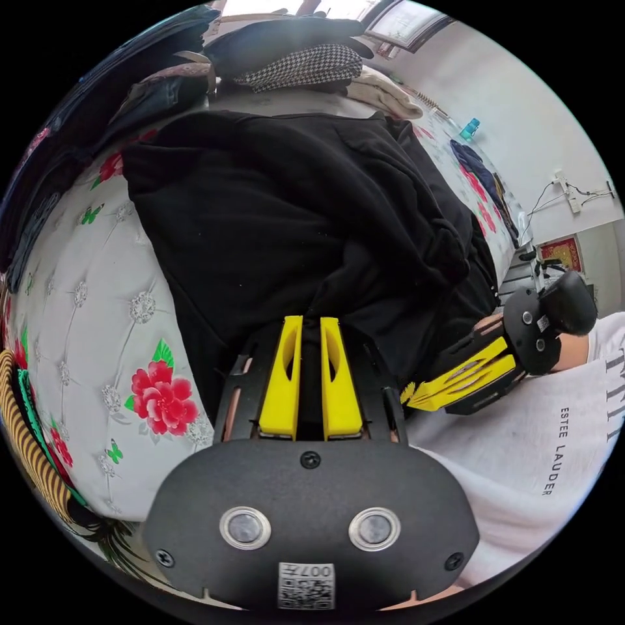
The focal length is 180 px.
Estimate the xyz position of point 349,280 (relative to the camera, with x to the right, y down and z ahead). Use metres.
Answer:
(0.037, -0.040, 0.190)

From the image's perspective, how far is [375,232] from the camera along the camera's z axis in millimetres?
186

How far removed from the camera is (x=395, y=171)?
0.18 meters

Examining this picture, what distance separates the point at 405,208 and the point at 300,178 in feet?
0.44

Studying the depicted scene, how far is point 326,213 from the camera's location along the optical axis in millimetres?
194

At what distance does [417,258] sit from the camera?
0.18 meters

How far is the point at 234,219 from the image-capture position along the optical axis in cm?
17.0

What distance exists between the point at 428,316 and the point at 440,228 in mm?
117

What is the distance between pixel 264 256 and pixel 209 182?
0.457 feet

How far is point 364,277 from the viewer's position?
0.655 feet

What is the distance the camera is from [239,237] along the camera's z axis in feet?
0.55

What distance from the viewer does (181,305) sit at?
15.2cm

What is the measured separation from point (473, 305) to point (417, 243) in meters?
0.25

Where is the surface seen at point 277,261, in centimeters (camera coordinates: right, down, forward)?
(-3.9, -5.7, 17.8)

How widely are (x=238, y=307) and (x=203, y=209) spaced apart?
12.7 cm

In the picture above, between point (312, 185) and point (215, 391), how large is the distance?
24.7cm

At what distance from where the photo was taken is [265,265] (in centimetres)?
17.4

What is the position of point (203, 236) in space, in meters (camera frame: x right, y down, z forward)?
(-0.117, -0.085, 0.159)
